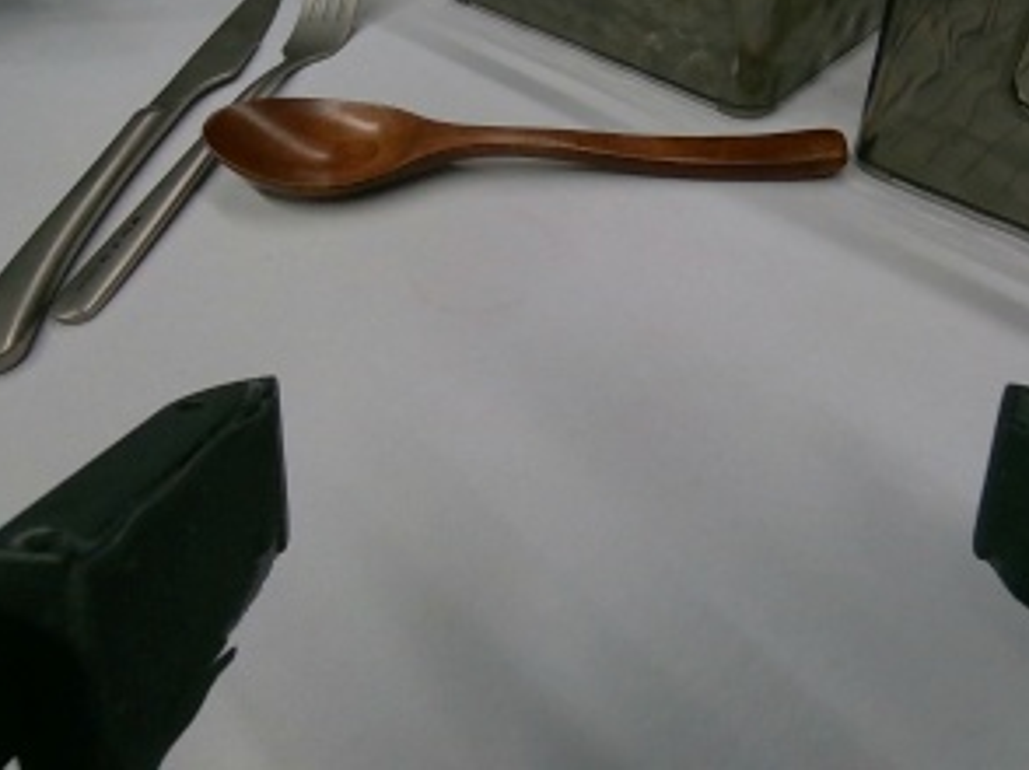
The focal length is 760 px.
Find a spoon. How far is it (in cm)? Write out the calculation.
Position in the image: (309, 148)
Endpoints: (211, 148), (845, 148)
Size in the image = 845 - 211 = 634 px
True size ≈ 17.6 cm
Depth = focal length * true size / size in the image = 760 * 17.6 / 634 = 21.1 cm
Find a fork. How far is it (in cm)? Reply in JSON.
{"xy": [327, 5], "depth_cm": 30.0}
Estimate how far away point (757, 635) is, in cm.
13.0
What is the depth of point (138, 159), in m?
0.240
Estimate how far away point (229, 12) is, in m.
0.312
